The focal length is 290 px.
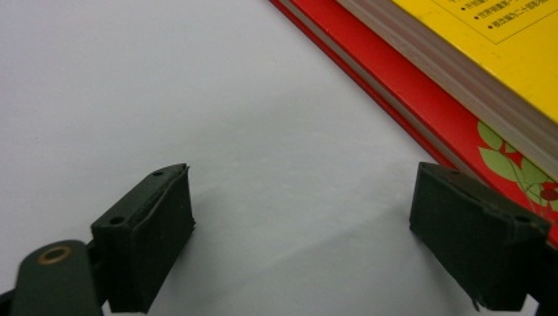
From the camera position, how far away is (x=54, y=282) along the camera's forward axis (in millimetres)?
51

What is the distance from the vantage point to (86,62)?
14.2 cm

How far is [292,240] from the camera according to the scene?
0.100 meters

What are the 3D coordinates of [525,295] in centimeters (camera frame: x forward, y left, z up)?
(6.1, -5.3, -3.0)

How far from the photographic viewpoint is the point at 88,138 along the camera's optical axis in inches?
4.72

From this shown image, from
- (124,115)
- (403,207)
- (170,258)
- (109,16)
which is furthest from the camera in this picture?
(109,16)

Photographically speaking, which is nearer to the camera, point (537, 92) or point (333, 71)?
point (537, 92)

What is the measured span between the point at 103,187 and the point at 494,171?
0.142 m

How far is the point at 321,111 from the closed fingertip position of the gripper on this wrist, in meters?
0.032

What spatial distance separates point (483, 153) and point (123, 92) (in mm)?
151

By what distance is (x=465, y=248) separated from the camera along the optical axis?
6.9 centimetres

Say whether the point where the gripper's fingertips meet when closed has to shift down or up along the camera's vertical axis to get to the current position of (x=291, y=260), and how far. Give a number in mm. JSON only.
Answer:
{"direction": "down", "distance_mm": 27}

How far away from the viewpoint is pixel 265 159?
0.378 ft

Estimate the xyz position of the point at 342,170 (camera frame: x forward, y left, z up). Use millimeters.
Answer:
(112, -25, -5)

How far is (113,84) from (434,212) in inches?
5.62

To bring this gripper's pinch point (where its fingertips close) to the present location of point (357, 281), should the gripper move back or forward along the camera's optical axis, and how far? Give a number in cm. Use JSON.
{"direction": "back", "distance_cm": 2.1}

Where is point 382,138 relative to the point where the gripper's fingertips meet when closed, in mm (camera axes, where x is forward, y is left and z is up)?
(6, -34, 16)

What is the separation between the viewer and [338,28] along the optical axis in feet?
0.439

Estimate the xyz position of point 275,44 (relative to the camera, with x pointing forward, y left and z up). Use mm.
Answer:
(148, 2, 59)

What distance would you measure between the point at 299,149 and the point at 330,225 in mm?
33

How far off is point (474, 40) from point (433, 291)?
89 mm

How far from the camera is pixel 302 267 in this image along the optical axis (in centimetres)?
9.5

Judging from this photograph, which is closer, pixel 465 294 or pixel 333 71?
pixel 465 294

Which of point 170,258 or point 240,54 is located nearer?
point 170,258

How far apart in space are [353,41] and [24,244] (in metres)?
0.151

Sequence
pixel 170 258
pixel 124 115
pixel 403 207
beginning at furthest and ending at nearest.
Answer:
pixel 124 115 > pixel 403 207 > pixel 170 258

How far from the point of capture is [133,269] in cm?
6.1
